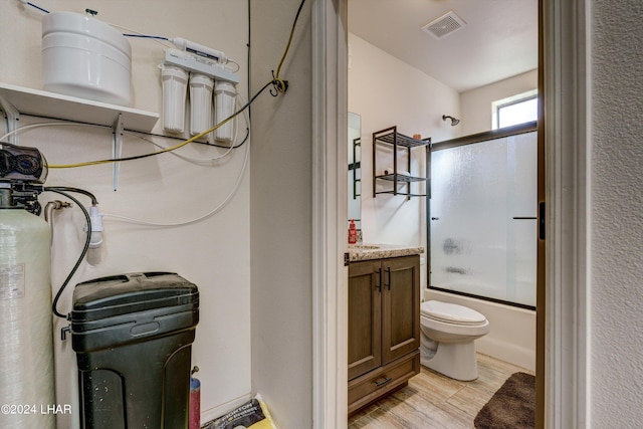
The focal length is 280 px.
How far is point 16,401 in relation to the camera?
79 centimetres

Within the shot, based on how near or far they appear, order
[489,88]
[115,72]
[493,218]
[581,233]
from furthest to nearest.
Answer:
[489,88], [493,218], [115,72], [581,233]

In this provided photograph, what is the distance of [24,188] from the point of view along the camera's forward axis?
88cm

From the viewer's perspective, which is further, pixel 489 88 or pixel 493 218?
pixel 489 88

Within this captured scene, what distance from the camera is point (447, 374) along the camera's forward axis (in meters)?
2.14

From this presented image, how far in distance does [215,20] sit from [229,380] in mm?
2017

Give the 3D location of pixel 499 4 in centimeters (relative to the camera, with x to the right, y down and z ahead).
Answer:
(133, -156, 208)

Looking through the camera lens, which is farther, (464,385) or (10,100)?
(464,385)

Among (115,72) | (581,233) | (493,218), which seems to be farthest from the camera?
(493,218)

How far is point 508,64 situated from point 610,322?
10.9 ft

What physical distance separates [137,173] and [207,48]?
70cm

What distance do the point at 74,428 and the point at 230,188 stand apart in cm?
115

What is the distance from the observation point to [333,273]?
42.4 inches

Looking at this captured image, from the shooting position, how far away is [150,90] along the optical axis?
1.35 meters

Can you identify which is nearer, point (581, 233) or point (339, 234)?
point (581, 233)

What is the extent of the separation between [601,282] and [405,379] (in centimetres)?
170

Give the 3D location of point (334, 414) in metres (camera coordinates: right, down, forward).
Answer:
(0.05, 0.77, 1.07)

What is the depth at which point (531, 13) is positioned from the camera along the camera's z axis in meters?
2.17

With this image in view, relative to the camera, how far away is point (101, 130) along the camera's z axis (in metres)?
1.24

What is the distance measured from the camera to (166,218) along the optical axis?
1.41 m

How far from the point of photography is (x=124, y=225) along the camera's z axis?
1.29 m

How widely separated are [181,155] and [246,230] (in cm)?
54

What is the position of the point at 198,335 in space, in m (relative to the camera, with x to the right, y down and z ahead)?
(-0.65, 0.64, 1.47)
